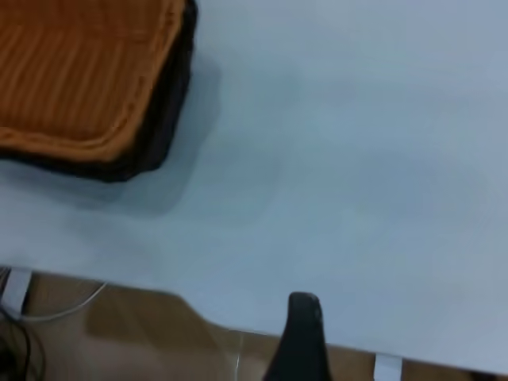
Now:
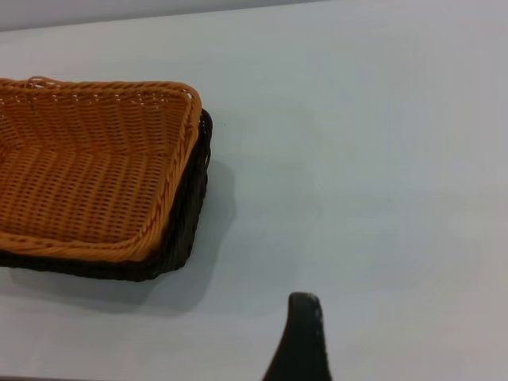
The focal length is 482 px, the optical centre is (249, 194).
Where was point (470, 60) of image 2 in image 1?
out of view
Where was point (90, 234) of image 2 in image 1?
[57, 126]
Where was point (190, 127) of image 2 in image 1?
[172, 14]
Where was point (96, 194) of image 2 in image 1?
[64, 81]
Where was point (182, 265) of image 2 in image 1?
[158, 166]
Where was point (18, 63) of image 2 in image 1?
out of view
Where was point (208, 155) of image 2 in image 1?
[192, 48]
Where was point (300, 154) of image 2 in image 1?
[295, 53]
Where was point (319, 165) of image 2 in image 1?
[314, 68]
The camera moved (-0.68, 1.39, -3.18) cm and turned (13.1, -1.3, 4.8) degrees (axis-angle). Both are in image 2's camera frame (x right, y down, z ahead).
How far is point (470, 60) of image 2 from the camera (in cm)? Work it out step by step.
Same point in image 1: out of view, so can't triangulate
Estimated depth: about 61.0 cm
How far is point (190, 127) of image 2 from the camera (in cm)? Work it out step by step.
Same point in image 1: (172, 14)
Lens distortion: small
With the camera's turn undone = (172, 14) rotated by (-13.1, 1.3, -4.8) degrees = (178, 138)
Disparity in x = 178 - 190 = -12 px
Pixels from centre = 178 - 249 = -71 px
Depth = (focal length * move right - pixels from centre * move ahead) / disparity = (482 * (-0.68) - (-71) * (-3.18)) / (-12) = (-327.76 - 225.78) / (-12) = -553.54 / (-12) = 46.1 cm
